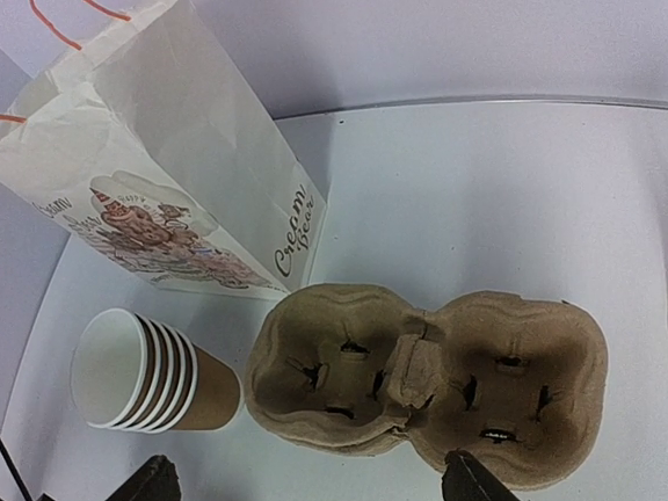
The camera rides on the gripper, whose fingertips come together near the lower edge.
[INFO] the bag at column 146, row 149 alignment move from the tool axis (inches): left 3.6 / up 2.4
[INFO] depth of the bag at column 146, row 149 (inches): 8.0
